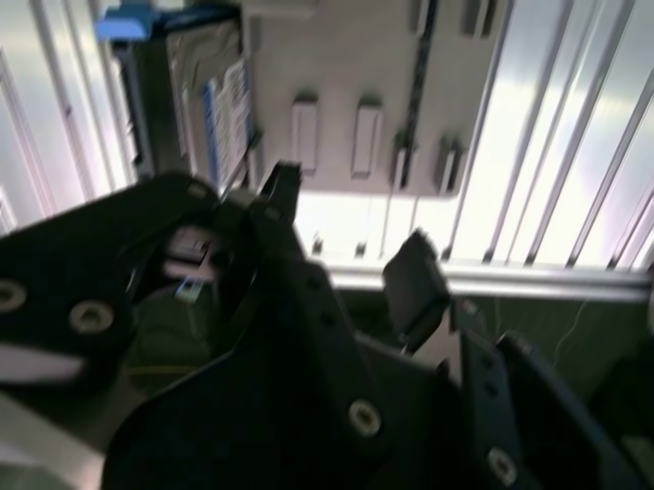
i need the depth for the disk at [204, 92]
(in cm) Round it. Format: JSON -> {"value_cm": 18}
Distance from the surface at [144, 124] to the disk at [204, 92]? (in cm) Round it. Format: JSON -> {"value_cm": 4}
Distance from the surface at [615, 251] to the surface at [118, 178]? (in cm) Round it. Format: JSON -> {"value_cm": 45}
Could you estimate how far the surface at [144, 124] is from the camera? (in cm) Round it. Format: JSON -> {"value_cm": 16}
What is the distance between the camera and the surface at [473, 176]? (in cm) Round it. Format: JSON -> {"value_cm": 33}
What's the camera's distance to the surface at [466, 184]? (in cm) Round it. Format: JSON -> {"value_cm": 34}
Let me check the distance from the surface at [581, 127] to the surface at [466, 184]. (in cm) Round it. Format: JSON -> {"value_cm": 9}
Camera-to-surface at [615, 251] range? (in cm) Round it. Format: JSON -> {"value_cm": 37}
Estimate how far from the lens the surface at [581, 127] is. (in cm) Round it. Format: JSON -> {"value_cm": 31}
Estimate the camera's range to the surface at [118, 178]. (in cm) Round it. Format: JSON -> {"value_cm": 34}
